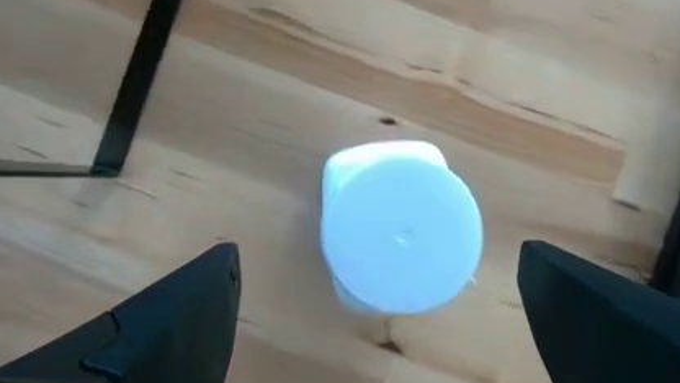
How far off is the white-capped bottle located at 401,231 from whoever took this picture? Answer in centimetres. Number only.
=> 12.6
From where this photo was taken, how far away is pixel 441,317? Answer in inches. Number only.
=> 8.8
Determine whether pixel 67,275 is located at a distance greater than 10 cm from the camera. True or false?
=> true
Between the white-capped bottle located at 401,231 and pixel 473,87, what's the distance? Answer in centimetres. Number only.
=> 12.0
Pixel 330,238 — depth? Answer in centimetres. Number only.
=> 12.6
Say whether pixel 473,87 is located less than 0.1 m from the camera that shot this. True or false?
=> false
